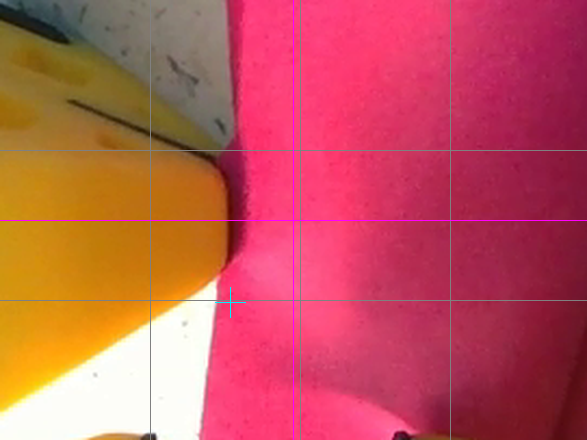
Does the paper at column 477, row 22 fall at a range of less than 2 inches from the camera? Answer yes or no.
no

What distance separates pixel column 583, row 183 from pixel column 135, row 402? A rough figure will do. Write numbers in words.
four inches

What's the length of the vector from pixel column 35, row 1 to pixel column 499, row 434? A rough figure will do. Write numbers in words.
four inches

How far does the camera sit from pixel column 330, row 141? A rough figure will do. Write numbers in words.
four inches

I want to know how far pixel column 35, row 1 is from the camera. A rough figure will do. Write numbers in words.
five inches

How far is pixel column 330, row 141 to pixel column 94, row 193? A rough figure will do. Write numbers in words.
one inch

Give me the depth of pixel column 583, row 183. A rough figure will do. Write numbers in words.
three inches

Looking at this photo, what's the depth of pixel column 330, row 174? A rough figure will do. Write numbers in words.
four inches

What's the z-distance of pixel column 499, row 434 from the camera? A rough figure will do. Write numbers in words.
four inches

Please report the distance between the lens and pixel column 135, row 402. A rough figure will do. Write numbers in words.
six inches

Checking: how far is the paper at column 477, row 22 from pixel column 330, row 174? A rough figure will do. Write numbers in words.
one inch

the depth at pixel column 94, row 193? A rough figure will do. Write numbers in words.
four inches

